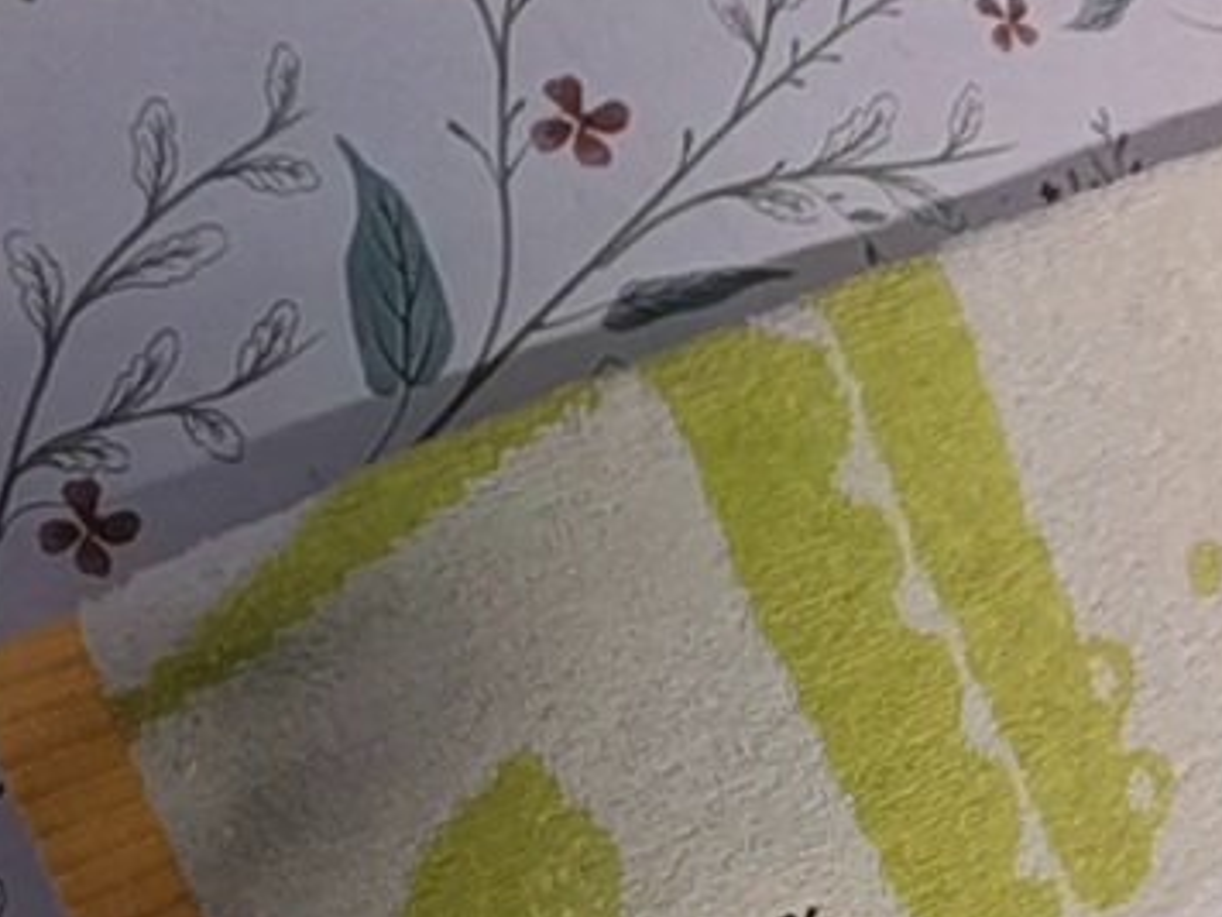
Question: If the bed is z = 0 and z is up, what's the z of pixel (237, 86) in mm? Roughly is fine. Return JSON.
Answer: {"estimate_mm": 0}

